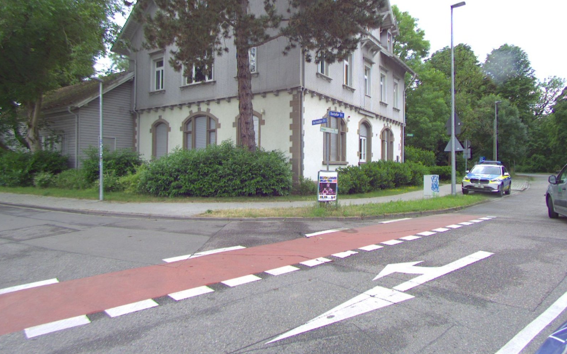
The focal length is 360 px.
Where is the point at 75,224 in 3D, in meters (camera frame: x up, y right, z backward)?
(-1.18, -5.39, -9.16)

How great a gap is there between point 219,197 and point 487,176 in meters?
13.7

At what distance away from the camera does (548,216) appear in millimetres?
10531

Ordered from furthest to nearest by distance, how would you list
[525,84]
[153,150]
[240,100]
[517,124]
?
[525,84], [517,124], [153,150], [240,100]

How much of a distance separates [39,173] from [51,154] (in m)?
1.55

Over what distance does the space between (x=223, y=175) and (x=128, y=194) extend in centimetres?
414

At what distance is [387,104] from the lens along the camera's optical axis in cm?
2574

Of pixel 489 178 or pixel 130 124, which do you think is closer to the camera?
pixel 489 178

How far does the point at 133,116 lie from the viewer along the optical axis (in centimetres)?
2345

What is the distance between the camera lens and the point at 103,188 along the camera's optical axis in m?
15.2

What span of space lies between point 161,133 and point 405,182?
15.0 meters

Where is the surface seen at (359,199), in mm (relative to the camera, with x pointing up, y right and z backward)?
(-859, 3025, -14280)

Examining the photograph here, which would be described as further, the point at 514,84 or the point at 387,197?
the point at 514,84

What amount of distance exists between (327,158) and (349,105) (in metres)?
3.57

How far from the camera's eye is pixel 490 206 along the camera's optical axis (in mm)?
13864

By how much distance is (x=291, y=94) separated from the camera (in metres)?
16.4

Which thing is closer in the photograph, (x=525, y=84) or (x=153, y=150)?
(x=153, y=150)

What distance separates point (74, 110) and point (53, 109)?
6.12 feet

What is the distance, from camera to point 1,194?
16267 millimetres

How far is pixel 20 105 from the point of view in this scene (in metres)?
22.0

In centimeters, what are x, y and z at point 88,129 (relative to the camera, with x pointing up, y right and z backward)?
(276, -1179, -2119)

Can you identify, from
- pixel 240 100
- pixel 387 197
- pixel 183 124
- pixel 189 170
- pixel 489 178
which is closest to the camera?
pixel 189 170

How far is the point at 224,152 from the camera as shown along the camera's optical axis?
563 inches
